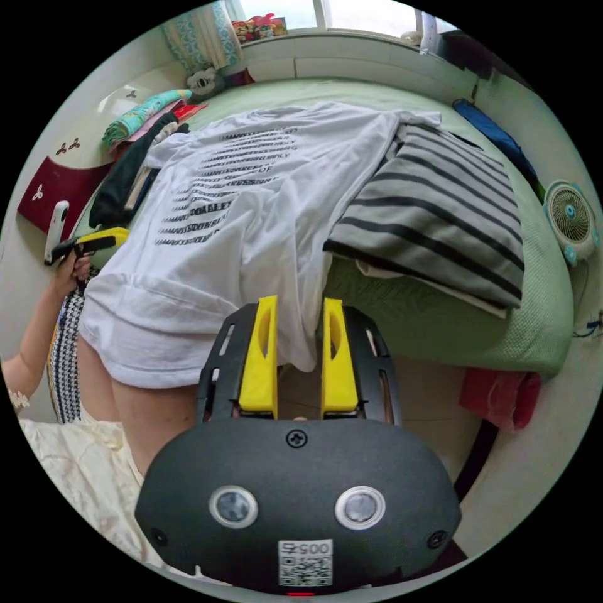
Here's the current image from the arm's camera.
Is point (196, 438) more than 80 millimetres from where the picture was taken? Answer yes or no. no
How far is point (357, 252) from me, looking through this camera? 145 millimetres
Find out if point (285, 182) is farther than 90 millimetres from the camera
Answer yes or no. yes
